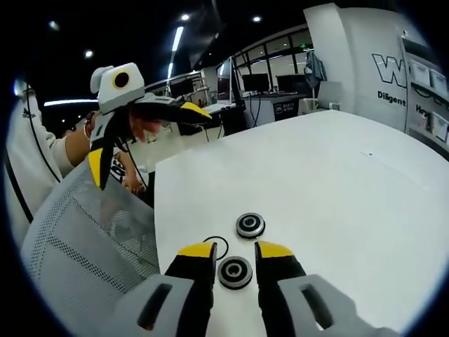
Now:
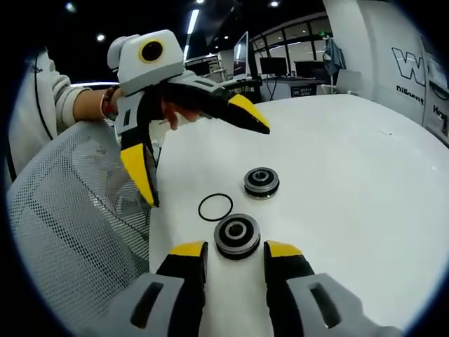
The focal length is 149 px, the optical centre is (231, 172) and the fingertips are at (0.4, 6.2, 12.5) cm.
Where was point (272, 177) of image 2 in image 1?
[259, 222]
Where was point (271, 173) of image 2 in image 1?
[258, 218]
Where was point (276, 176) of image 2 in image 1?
[262, 220]
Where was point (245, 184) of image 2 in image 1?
[237, 228]
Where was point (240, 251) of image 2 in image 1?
[238, 285]
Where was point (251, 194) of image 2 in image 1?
[243, 237]
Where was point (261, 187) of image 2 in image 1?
[250, 232]
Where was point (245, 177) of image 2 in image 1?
[237, 222]
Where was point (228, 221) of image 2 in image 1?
[227, 263]
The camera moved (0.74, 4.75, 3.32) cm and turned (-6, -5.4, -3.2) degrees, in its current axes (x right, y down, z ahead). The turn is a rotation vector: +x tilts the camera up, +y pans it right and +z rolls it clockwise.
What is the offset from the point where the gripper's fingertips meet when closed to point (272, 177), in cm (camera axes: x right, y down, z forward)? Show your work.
Same point in image 1: (259, 222)
Lens distortion: too large to triangulate
Depth ≈ 17.1 cm
Right of the camera ≈ 4.9 cm
Down from the camera ≈ 0.6 cm
From the fingertips = (right, down, depth) − fingertips = (4.9, 0.6, 17.1) − (0.4, 6.2, 12.5) = (4.5, -5.6, 4.6) cm
Would closing now pinch that exact spot? no
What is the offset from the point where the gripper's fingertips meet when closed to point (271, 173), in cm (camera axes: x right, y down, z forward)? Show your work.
Same point in image 1: (258, 218)
Lens distortion: too large to triangulate
Depth ≈ 17.7 cm
Right of the camera = (x − centre x) × depth / focal length = (271 − 231) × 17.7 / 149 = 4.8 cm
Down from the camera = (y − centre y) × depth / focal length = (173 − 172) × 17.7 / 149 = 0.1 cm
From the fingertips = (right, down, depth) − fingertips = (4.8, 0.1, 17.7) − (0.4, 6.2, 12.5) = (4.4, -6.1, 5.2) cm
Would closing now pinch that exact spot? no
